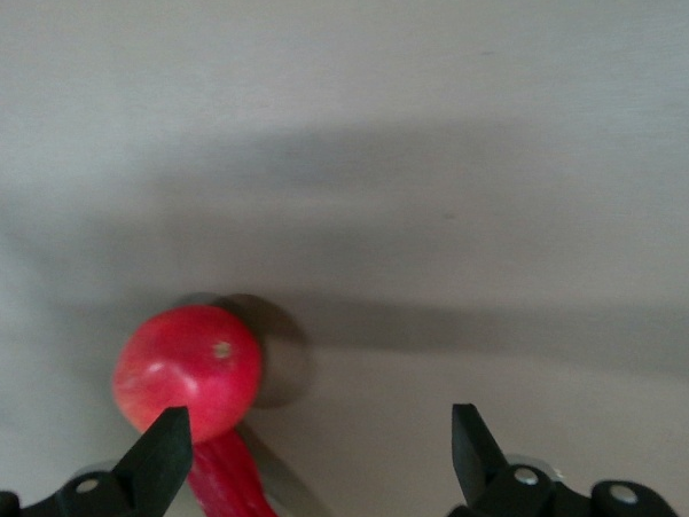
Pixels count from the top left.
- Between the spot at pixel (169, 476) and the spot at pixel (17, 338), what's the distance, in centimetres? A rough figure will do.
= 31
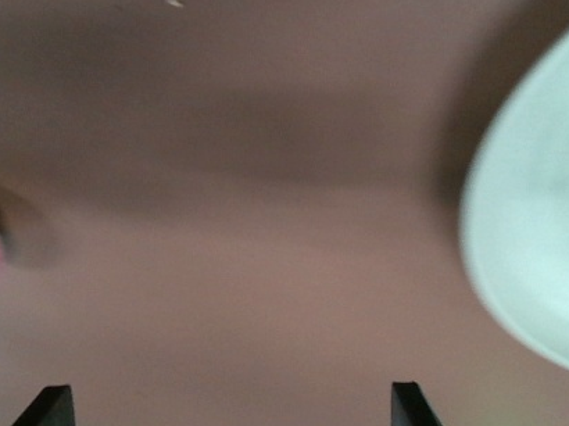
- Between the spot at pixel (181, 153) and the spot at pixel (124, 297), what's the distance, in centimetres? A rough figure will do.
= 14
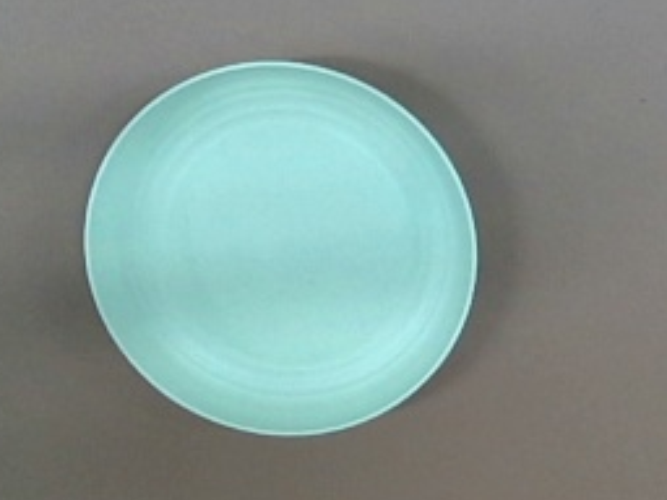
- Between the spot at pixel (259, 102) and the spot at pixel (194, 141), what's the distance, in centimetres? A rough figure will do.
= 5
